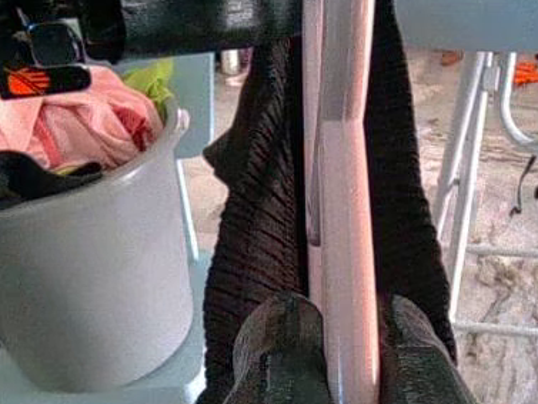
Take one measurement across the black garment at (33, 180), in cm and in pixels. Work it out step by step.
True span ≈ 3.8 cm
Endpoints: (26, 155), (38, 198)
Span in the image = √((38 − 26)² + (198 − 155)²) = 45 px
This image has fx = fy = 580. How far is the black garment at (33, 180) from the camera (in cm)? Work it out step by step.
Depth = focal length × true span ÷ span in the image = 580 × 3.8 ÷ 45 = 49.0 cm
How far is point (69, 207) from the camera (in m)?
0.526
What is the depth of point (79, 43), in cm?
17.0
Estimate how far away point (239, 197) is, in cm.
13.5
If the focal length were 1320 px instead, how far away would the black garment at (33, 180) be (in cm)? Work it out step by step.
Depth = focal length × true span ÷ span in the image = 1320 × 3.8 ÷ 45 = 111.5 cm
